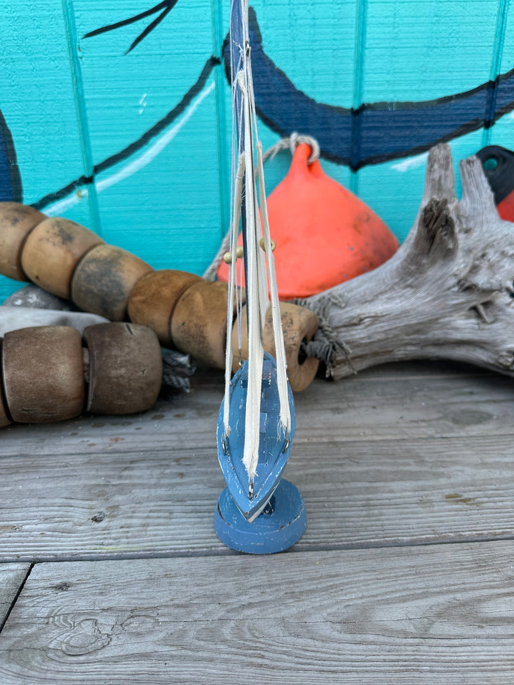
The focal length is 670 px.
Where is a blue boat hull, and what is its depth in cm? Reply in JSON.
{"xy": [266, 442], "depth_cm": 52.9}
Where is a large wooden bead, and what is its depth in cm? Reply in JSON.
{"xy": [123, 368], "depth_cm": 67.8}
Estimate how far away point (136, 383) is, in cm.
68.5
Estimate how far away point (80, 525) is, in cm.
55.9
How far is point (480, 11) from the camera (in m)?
0.882
